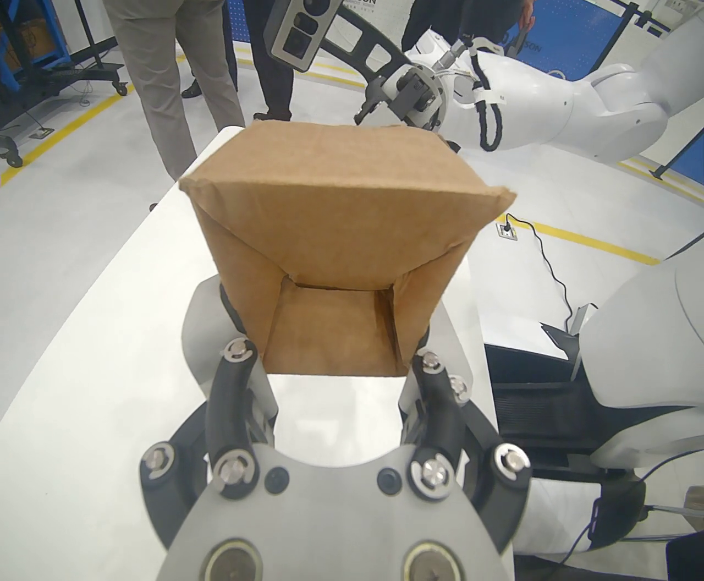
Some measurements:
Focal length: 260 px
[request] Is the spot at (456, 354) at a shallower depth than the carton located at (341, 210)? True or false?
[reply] false
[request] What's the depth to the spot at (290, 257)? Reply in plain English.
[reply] Looking through the camera, the spot at (290, 257) is about 82 mm away.
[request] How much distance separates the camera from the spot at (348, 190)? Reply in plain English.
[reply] The camera sees the spot at (348, 190) at a depth of 65 mm.
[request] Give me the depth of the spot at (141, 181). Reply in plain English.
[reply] From the lens, the spot at (141, 181) is about 1342 mm away.
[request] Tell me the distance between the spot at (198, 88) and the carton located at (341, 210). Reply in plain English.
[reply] As the crow flies, the spot at (198, 88) to the carton located at (341, 210) is 2597 mm.
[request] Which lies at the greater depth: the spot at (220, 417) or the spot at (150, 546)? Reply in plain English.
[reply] Depth comparison of the spot at (220, 417) and the spot at (150, 546): the farther is the spot at (150, 546).
